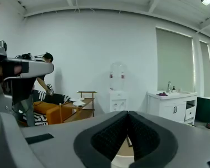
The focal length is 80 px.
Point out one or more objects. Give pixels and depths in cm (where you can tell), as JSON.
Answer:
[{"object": "table", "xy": [120, 160]}, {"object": "white cabinet", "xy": [172, 106], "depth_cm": 113.7}]

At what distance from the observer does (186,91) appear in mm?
1351

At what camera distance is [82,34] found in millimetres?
1752

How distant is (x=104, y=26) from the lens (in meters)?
1.687

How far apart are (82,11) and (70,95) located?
6.785ft

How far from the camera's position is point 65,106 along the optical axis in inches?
43.94

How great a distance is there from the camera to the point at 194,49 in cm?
148.9

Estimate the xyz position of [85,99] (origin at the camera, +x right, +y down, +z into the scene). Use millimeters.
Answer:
(-341, 275, 1565)

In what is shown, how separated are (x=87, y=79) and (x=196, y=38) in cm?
341.7

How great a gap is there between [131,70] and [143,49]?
579 mm

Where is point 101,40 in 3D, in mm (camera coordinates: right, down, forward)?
(-107, -937, 1704)

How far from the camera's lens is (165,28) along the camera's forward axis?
4.956ft

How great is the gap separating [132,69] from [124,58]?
0.892ft

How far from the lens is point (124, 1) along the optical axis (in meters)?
1.388

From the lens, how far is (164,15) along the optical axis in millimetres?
1293

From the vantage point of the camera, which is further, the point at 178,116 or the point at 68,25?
the point at 68,25

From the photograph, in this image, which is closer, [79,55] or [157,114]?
[157,114]

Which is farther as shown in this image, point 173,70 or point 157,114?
point 173,70
